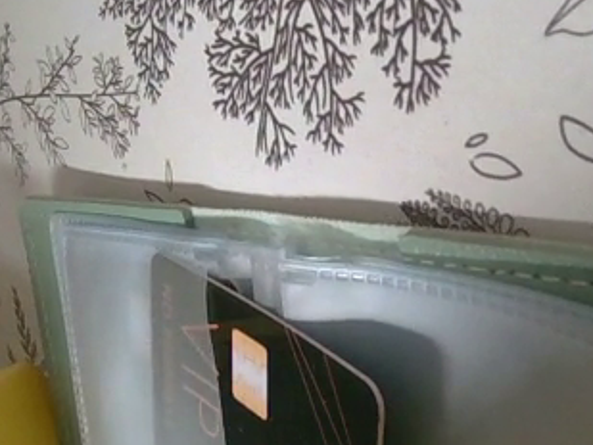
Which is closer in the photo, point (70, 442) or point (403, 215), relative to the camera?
point (403, 215)

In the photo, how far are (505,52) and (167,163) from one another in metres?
0.07

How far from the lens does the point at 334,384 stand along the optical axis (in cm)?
9.3

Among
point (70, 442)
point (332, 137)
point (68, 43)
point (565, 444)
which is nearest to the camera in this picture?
point (565, 444)

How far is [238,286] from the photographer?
11.0 cm

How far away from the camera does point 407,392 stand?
0.09 meters

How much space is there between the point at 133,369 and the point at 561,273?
0.308ft

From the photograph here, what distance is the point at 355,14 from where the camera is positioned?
0.09m

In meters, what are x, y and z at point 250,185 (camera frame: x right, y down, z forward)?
(-0.006, -0.005, 0.110)

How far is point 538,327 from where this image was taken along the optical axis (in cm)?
7.3

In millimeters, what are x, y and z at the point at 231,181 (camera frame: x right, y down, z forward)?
(-10, -6, 114)

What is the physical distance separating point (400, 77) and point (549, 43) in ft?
0.06

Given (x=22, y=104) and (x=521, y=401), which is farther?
(x=22, y=104)

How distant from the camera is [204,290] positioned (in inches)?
4.63

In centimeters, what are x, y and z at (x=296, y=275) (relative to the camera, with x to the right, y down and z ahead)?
(0.0, 0.7, 10.1)

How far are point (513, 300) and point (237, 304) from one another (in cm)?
4.7

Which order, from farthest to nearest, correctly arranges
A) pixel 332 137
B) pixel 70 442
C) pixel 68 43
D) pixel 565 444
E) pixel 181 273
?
pixel 70 442
pixel 68 43
pixel 181 273
pixel 332 137
pixel 565 444

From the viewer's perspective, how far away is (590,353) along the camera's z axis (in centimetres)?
6.9

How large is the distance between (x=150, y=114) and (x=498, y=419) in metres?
0.08

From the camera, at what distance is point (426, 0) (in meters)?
0.08

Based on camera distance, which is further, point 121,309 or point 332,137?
point 121,309

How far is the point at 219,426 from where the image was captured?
0.392ft
